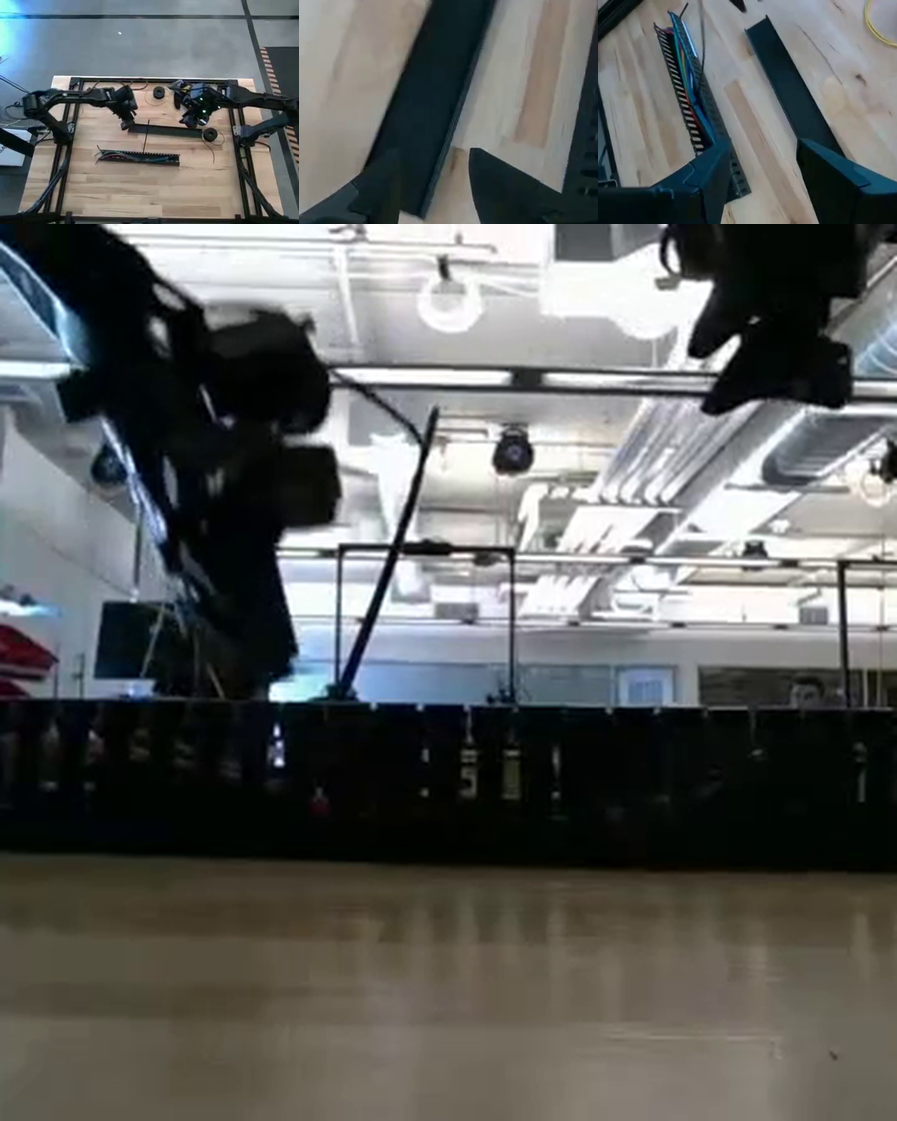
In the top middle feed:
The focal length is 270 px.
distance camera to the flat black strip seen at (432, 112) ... 19cm
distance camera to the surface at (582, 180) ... 23cm
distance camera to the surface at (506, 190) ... 7cm
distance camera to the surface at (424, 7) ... 20cm
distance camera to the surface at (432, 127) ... 19cm
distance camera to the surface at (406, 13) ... 19cm
